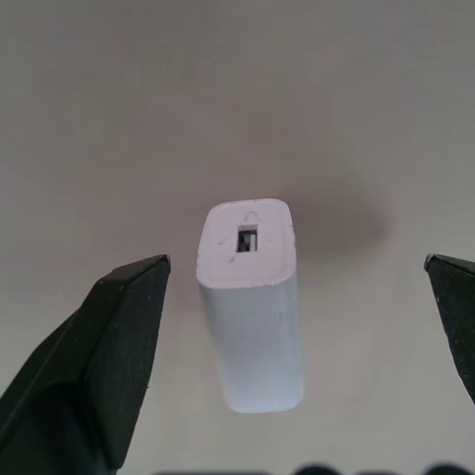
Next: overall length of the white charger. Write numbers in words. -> six centimetres
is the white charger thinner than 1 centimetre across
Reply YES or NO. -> NO
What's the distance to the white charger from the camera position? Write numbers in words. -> nine centimetres
